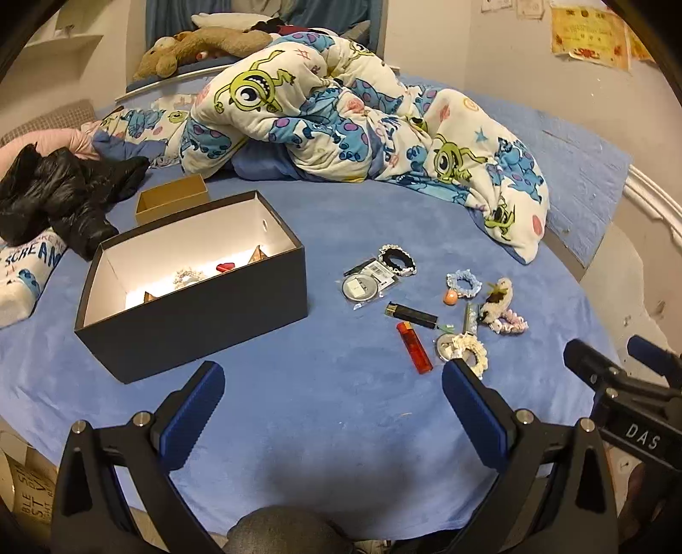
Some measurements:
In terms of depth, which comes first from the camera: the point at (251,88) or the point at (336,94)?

point at (251,88)

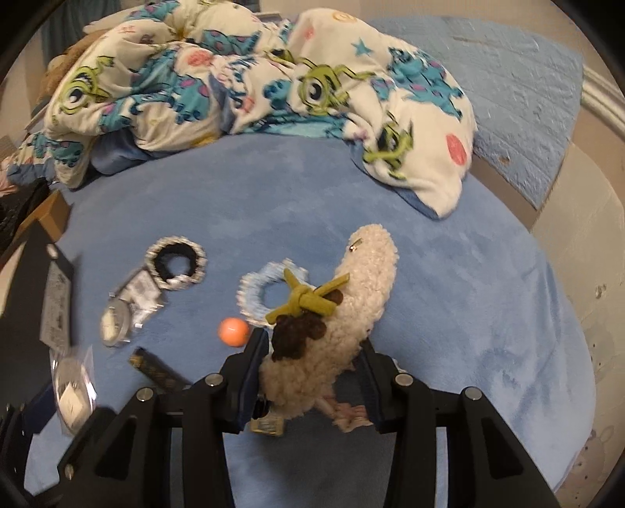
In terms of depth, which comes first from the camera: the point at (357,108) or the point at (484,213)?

point at (484,213)

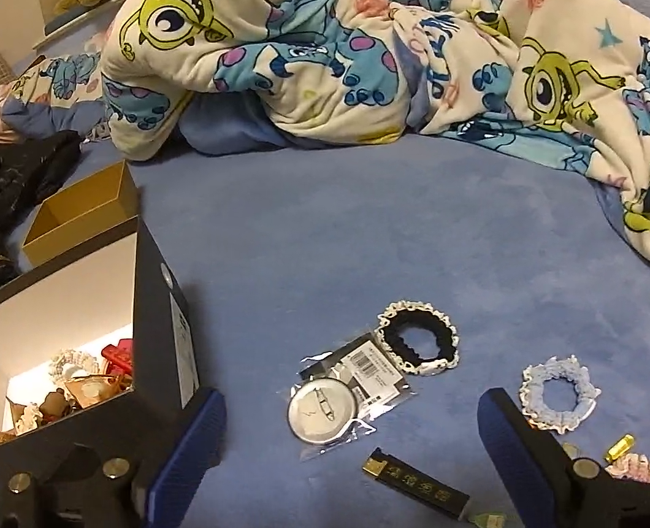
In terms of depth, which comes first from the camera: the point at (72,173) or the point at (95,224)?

point at (95,224)

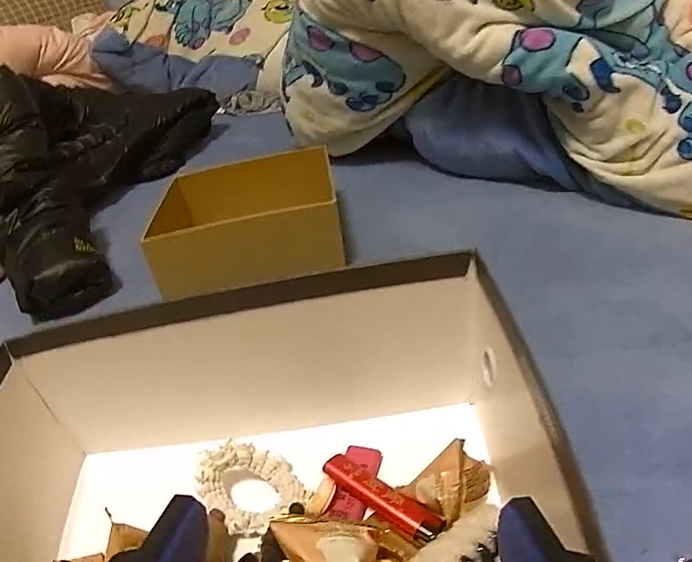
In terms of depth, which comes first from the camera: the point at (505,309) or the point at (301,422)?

point at (505,309)

